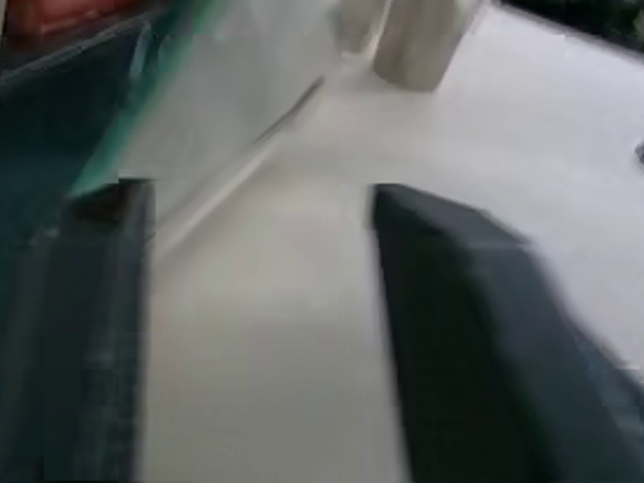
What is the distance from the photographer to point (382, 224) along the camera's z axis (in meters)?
0.093

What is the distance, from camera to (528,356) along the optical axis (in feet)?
0.231

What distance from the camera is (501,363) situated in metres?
0.070

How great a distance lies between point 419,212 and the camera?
87 mm

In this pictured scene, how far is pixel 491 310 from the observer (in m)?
0.073

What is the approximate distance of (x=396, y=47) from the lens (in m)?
0.539

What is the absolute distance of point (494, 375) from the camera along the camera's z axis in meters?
0.071

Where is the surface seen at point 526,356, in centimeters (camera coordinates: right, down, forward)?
(1.5, 0.8, 7.0)

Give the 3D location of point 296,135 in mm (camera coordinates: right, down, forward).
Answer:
(-13, -53, 461)

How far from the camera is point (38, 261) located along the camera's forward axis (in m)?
0.073

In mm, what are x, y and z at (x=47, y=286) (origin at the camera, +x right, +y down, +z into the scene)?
(-21, 4, 70)

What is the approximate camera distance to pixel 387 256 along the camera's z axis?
3.61 inches
